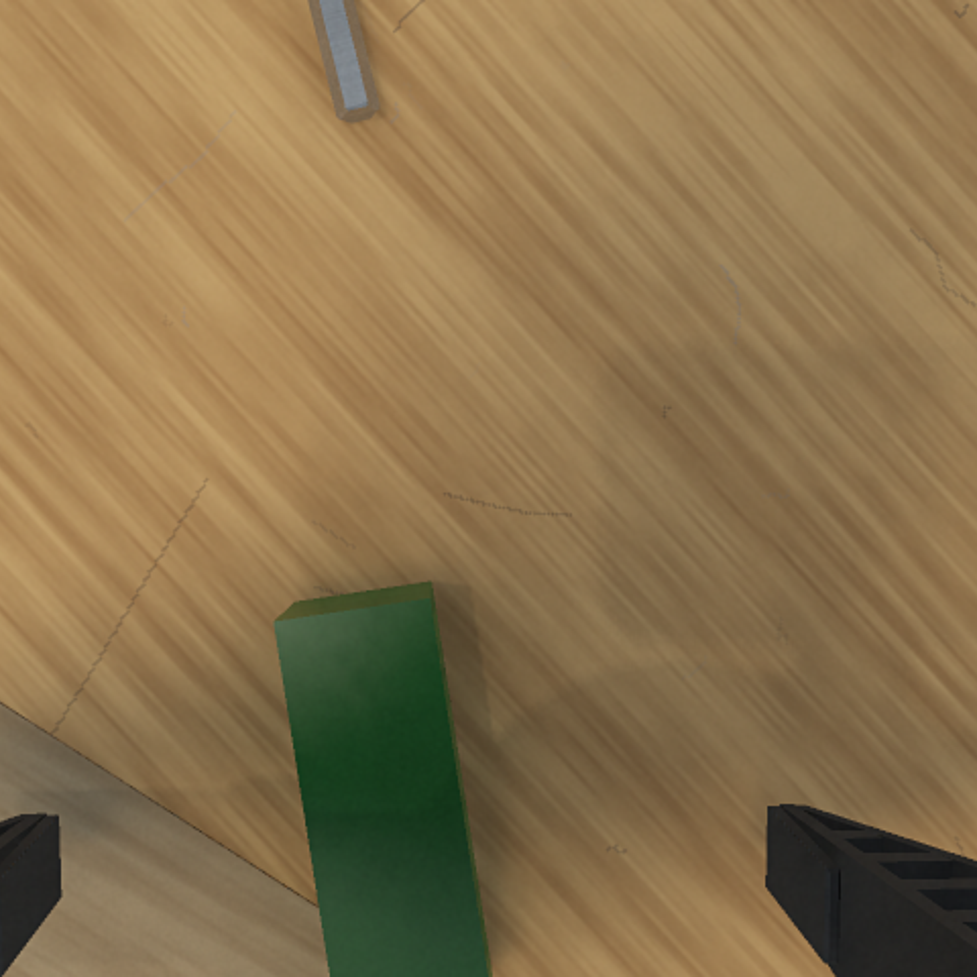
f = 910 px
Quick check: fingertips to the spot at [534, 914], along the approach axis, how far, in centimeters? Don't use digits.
One centimetre.
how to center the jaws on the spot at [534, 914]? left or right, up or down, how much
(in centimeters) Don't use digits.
Two centimetres to the right / two centimetres down.
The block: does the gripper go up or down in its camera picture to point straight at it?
Up.
